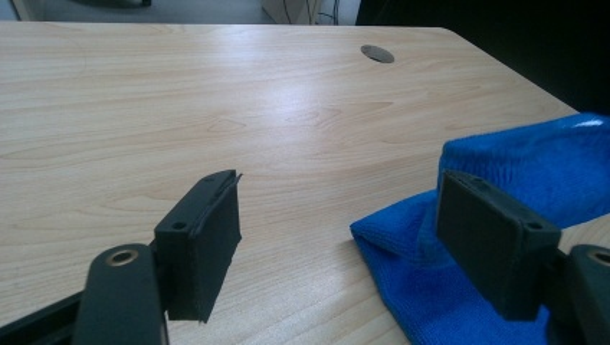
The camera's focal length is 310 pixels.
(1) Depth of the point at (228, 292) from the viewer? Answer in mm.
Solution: 164 mm.
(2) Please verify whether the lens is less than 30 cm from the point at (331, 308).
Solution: Yep.
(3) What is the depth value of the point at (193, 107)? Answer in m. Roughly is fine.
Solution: 0.26 m.
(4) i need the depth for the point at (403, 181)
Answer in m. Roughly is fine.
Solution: 0.26 m.
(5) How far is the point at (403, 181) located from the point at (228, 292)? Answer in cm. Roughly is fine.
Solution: 16 cm.
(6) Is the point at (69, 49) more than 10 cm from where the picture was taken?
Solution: Yep.
